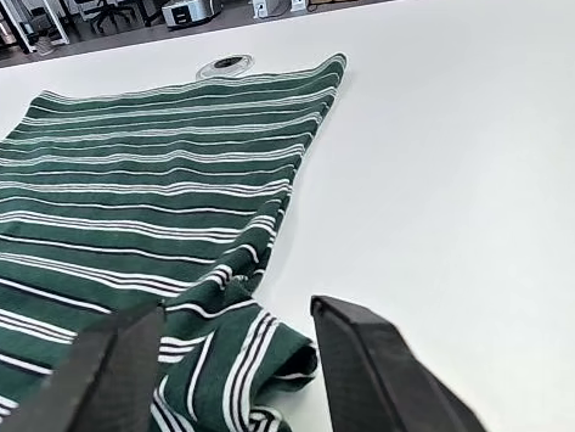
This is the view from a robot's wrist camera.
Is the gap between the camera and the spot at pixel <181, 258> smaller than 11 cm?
No.
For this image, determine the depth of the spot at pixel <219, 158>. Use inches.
11
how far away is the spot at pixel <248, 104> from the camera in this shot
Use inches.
14
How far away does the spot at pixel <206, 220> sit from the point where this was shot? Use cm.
22
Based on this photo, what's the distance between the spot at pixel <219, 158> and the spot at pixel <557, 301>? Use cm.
22
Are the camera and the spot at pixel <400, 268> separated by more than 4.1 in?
Yes.
